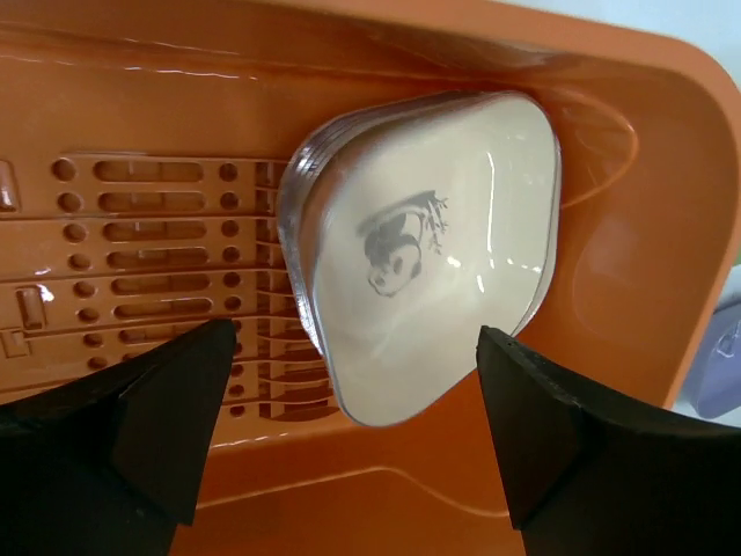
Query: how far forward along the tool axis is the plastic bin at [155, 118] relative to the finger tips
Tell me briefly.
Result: About 117 millimeters, forward only.
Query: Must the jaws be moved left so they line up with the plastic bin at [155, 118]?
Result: Yes.
